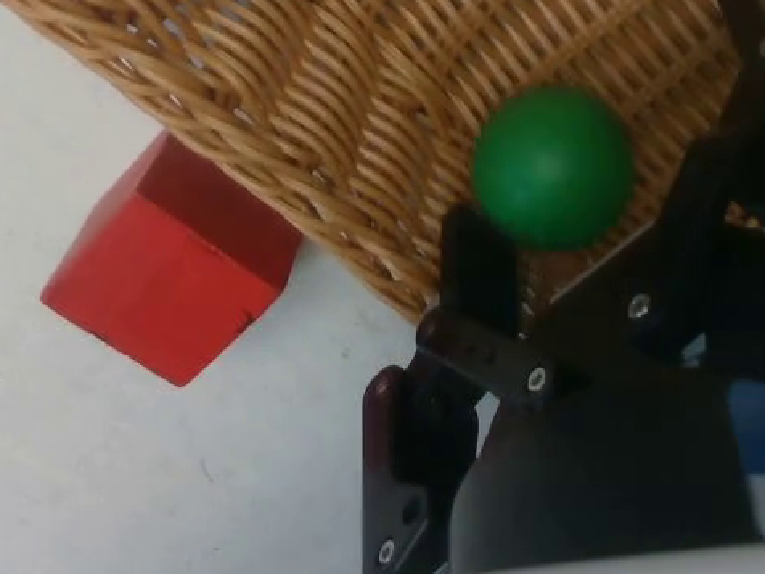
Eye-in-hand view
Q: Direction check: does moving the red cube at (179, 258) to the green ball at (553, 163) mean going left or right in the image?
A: right
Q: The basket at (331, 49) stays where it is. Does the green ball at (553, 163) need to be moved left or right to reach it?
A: left
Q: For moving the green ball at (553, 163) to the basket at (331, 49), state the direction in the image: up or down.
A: up
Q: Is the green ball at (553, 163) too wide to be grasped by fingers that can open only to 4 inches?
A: no
